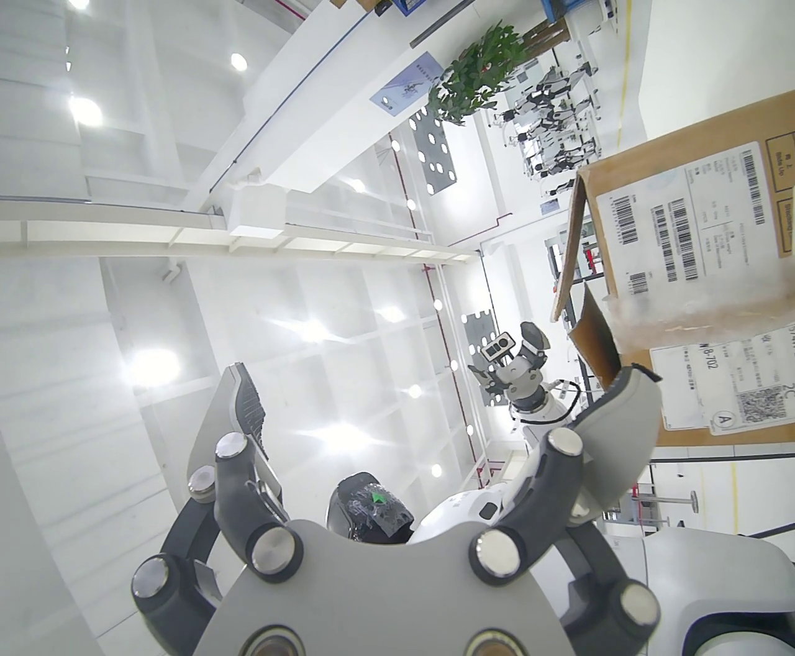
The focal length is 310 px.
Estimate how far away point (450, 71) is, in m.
2.784
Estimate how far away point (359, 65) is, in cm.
275.9
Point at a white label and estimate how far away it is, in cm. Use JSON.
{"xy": [702, 217], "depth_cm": 19.3}
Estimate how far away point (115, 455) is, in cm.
311.3
